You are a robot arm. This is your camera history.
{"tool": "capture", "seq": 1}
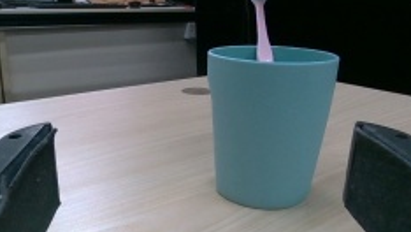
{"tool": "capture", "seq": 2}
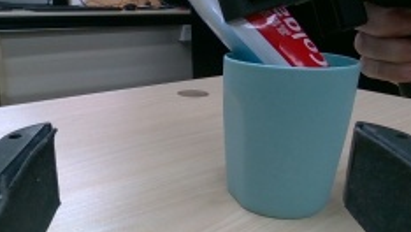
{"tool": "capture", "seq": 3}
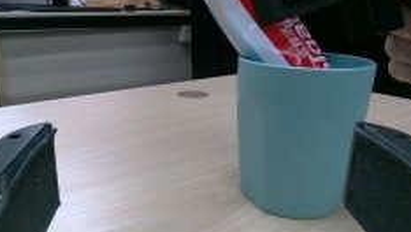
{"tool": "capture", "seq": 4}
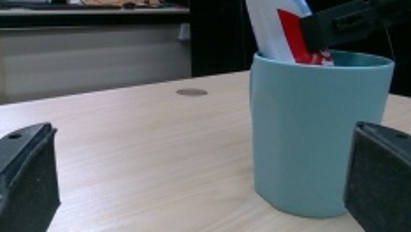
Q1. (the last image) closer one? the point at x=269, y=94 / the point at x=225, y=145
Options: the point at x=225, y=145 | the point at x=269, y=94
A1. the point at x=269, y=94

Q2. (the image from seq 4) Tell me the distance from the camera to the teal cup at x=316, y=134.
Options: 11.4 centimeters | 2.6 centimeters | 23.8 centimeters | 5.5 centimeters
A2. 23.8 centimeters

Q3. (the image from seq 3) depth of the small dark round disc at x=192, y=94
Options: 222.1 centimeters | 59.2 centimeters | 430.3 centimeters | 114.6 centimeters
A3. 59.2 centimeters

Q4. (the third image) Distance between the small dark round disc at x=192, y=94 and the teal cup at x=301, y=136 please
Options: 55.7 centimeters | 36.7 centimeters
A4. 36.7 centimeters

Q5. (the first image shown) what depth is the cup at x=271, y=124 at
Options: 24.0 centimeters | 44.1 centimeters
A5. 24.0 centimeters

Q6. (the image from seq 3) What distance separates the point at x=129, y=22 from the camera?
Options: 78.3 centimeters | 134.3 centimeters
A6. 134.3 centimeters

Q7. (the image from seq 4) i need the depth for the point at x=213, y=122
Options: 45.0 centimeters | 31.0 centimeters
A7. 45.0 centimeters

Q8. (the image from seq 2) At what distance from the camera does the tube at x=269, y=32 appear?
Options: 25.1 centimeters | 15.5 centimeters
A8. 25.1 centimeters

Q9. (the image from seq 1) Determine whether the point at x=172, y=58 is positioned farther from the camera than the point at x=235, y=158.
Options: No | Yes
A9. Yes

